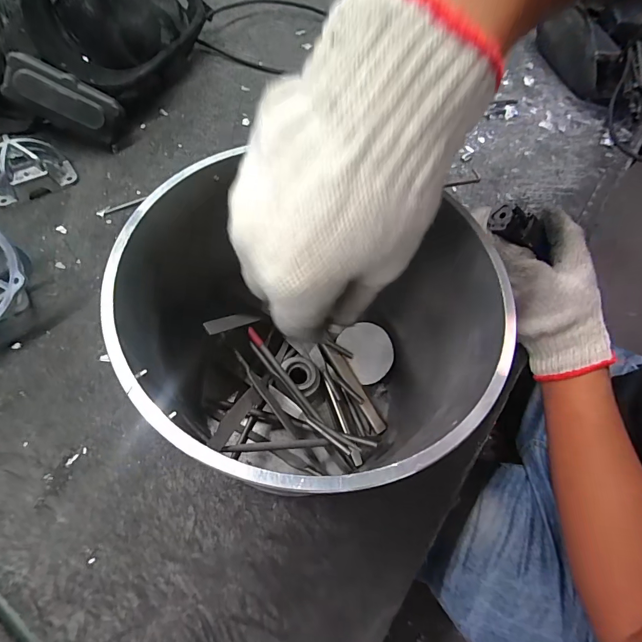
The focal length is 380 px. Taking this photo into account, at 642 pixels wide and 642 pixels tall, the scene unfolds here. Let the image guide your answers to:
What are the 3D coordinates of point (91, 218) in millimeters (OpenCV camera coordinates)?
(-242, -108, 388)

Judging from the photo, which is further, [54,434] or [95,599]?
[54,434]

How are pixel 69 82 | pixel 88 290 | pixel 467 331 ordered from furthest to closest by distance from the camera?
pixel 69 82, pixel 88 290, pixel 467 331

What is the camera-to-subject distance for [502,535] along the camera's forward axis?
388 millimetres

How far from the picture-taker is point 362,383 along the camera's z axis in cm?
30.6

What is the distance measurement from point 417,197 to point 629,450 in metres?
0.325

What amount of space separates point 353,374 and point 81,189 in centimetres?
36.0

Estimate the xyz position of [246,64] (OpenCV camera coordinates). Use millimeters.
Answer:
(-110, -378, 553)

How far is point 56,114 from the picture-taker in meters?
0.394

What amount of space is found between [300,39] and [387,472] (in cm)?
69.2

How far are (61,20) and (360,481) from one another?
608 mm

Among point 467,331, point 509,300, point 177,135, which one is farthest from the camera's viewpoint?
point 177,135

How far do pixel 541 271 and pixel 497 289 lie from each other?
0.538 ft

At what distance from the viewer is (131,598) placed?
0.247 metres

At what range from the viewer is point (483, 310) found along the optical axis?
192 mm

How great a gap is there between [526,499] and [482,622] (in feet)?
0.422

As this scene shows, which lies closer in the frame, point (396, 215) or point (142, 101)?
point (396, 215)

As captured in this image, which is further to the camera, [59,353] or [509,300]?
[59,353]

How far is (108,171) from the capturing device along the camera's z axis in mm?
425

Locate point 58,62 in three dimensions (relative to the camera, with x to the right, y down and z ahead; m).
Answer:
(-0.290, -0.285, 0.406)

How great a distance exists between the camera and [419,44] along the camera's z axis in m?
0.116

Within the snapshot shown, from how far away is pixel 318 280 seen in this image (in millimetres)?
150

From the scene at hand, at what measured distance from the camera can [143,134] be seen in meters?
0.454
